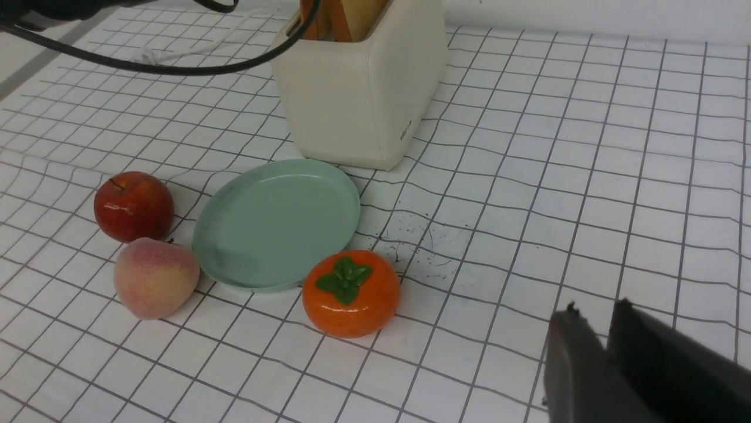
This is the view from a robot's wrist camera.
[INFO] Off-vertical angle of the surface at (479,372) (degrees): 90
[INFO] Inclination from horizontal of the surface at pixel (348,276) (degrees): 2
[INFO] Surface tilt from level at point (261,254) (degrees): 1
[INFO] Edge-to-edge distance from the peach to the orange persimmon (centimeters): 13
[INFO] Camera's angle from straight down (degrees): 44
